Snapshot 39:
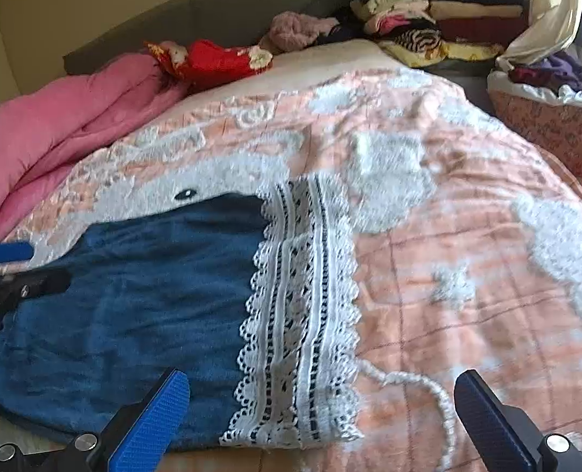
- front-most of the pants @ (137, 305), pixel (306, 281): Pixel (306, 281)
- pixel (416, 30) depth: 126.1 centimeters
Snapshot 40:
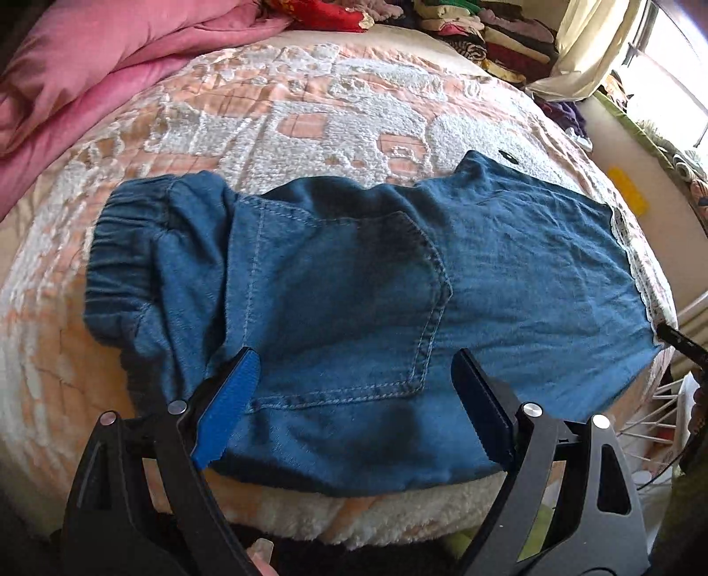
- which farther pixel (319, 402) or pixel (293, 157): Pixel (293, 157)
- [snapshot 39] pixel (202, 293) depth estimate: 21.9 centimeters
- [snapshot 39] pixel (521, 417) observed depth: 6.2 centimeters
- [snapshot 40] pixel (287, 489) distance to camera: 10.4 centimeters
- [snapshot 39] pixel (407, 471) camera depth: 11.7 centimeters
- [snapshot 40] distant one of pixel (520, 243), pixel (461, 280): Pixel (520, 243)
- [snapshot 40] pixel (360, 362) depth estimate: 11.8 centimeters
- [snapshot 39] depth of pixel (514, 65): 105.9 centimeters
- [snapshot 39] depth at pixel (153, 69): 111.2 centimeters
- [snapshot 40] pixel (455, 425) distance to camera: 11.1 centimeters
